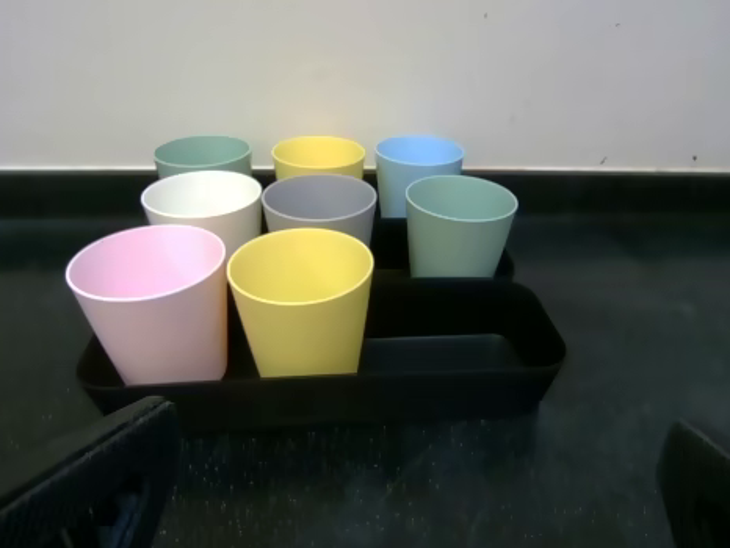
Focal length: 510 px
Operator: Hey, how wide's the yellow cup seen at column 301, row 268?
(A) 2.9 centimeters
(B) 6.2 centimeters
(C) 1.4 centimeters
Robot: B
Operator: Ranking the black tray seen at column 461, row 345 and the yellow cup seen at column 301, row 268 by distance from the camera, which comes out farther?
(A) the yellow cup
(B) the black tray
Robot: B
